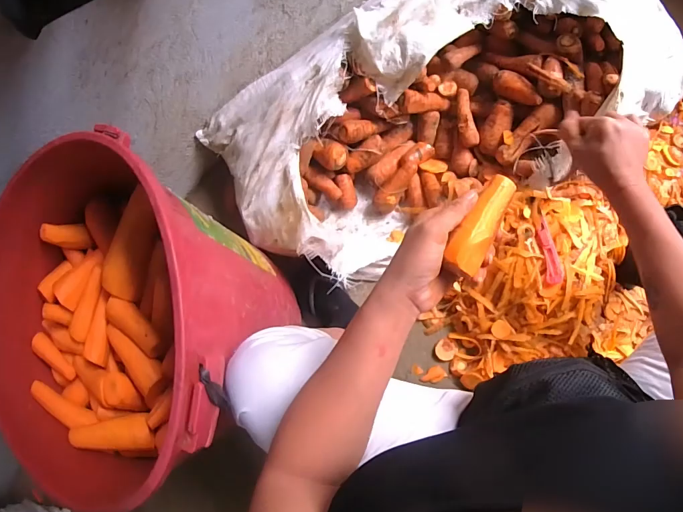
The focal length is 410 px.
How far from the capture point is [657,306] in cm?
30.7

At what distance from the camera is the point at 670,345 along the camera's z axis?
29.6cm

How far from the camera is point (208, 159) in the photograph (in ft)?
3.040

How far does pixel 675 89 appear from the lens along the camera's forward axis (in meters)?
0.621

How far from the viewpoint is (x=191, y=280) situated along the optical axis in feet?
1.274

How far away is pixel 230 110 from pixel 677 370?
0.860 m

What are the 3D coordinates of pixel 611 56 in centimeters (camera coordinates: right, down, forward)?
(54.6, -44.6, 66.4)

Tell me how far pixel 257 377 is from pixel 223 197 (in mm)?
633

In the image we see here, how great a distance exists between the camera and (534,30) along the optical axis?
724 millimetres

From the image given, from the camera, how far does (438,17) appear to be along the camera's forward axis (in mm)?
692

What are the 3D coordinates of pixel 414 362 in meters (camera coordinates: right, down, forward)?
(0.152, 0.228, 0.851)

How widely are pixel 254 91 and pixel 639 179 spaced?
2.322ft

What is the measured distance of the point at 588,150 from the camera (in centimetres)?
36.5

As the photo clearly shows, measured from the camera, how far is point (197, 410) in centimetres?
34.9

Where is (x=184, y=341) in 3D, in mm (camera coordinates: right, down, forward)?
(-146, 74, 348)

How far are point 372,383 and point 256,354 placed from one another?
5.43 inches
